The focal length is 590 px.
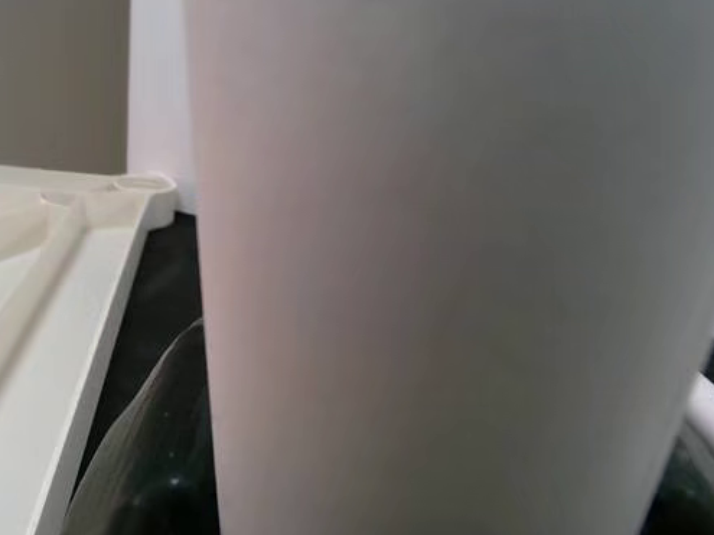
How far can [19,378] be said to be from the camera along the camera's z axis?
0.263 m

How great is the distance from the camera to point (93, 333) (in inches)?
12.38

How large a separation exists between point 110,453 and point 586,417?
0.048 metres

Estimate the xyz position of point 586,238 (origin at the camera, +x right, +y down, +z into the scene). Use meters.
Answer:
(0.019, -0.002, 0.049)

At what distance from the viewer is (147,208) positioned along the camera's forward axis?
0.476 m

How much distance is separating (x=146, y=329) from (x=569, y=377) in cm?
33.0

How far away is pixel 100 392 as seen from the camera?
274 mm

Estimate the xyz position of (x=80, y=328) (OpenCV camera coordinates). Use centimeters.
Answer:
(-15.6, 3.4, 31.6)

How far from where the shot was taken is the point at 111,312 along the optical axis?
32.6cm

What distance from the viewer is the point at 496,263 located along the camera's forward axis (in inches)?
1.92

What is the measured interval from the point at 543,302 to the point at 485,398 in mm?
10

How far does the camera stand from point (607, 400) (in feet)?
0.183

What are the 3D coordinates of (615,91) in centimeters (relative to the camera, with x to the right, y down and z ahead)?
(1.9, -1.3, 4.5)

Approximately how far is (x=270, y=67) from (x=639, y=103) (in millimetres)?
29

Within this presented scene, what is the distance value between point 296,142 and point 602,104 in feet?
0.078

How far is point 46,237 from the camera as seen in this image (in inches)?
16.79

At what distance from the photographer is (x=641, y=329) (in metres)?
0.054
